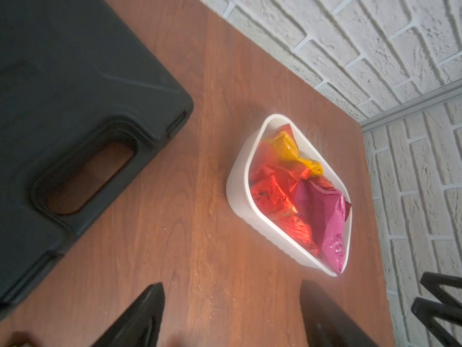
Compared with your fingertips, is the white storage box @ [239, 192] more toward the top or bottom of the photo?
Top.

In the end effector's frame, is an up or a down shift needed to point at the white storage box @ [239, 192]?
down

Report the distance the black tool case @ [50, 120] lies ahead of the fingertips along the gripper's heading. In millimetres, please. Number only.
83

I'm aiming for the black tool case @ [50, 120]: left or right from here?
left

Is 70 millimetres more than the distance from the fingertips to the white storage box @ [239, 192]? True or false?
False.

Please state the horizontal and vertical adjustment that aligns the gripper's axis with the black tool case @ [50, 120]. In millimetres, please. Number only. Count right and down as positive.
[-134, -60]

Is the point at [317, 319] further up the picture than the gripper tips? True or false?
False.

